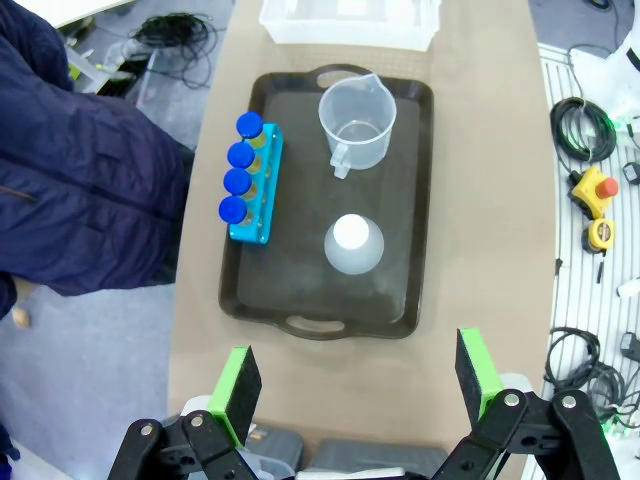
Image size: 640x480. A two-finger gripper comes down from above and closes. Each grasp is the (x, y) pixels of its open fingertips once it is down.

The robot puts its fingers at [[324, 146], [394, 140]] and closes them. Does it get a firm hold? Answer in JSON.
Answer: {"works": true}

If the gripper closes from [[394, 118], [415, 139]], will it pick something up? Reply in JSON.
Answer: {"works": false, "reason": "misses"}

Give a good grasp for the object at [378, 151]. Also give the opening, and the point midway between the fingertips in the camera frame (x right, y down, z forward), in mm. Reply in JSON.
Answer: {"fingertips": [[325, 156], [394, 144]], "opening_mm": 90, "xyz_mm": [48, -121, 449]}

